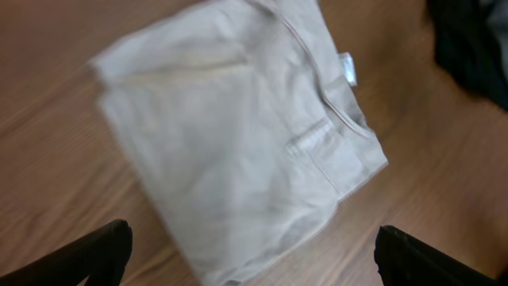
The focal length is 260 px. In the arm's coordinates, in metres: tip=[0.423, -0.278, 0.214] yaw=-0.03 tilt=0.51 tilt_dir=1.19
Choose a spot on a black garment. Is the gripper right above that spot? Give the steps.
Black garment: at (468, 50)
Going straight down, the gripper lands at: (220, 174)
Gap right in the picture ≈ 0.334 m
Gap up in the picture ≈ 0.169 m
Picture right, in the arm's axes = (cos(yaw), sin(yaw)) = (cos(-0.03), sin(-0.03)) = (1.000, -0.030)
Picture up, in the arm's axes = (-sin(yaw), cos(yaw)) = (0.030, 1.000)
Move = gap right × picture right + gap up × picture up = 0.334 × (1.000, -0.030) + 0.169 × (0.030, 1.000) = (0.339, 0.159) m
New position = tip + move = (0.423, -0.278) + (0.339, 0.159) = (0.762, -0.119) m
Length of the move = √(0.339² + 0.159²) = 0.374 m
Lined up (within 0.02 m)? 0.374 ≥ 0.02, so no
